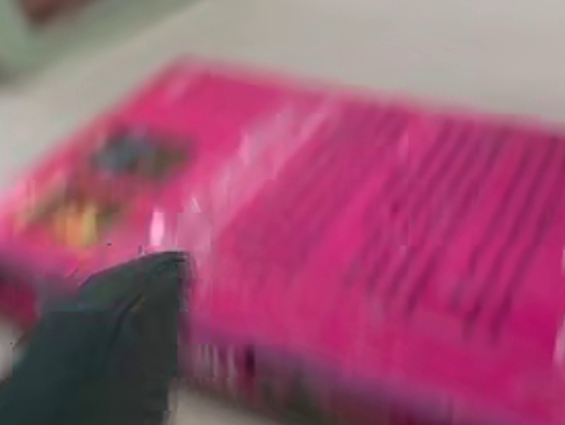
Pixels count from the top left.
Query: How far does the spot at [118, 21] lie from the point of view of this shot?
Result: ~0.498m
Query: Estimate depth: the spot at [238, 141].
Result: ~0.345m
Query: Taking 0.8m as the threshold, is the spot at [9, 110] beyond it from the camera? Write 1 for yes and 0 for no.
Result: 0
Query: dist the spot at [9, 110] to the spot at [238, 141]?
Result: ~0.171m
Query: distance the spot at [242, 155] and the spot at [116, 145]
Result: ~0.055m
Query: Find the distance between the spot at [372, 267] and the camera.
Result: ~0.269m
